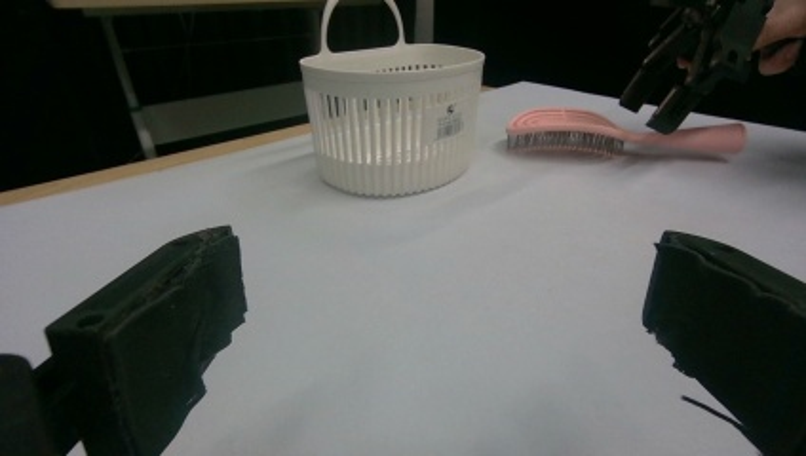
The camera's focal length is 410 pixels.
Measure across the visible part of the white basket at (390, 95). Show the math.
True span: about 13.9 cm
Edges: (307, 97), (478, 97)
Span in the image = 478 - 307 = 171 px
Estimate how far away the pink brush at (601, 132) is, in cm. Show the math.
True span: about 22.7 cm
Edges: (506, 127), (743, 140)
Span in the image = sqrt((743 - 506)^2 + (140 - 127)^2) = 237 px
Depth = focal length * true span / span in the image = 410 * 22.7 / 237 = 39.3 cm
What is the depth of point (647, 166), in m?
0.403
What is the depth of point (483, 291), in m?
0.242
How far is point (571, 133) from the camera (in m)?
0.422
